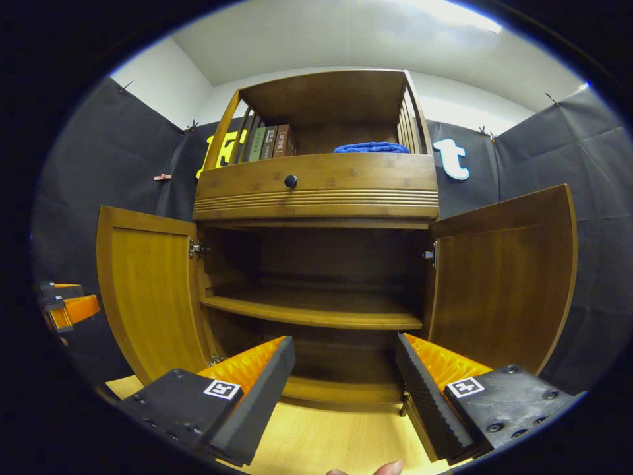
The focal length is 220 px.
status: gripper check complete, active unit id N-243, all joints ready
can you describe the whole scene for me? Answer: a brown wooden cabinet stands with both lower doors swung open, showing empty-looking shelves, while some books and a blue cloth sit on its open top shelf. dark fabric hangs on the walls around it, with a yellow letter and a light blue and white letter t behind the cabinet. black and orange gripper jaws reach in from the bottom, and another orange and black piece shows at the left edge.
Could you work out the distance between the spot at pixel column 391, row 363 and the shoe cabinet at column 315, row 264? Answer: 507mm
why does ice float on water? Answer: ice is less dense than liquid water because its molecules spread out as it freezes.
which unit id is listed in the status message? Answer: the unit id listed is N-243.
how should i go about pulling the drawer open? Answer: grip the round dark knob on its front and pull it gently straight out.
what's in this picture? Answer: a wide-angle view of a wooden cabinet with its lower doors open, with two black and orange gripper jaws in front of it.
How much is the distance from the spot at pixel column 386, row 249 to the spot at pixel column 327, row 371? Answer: 538mm
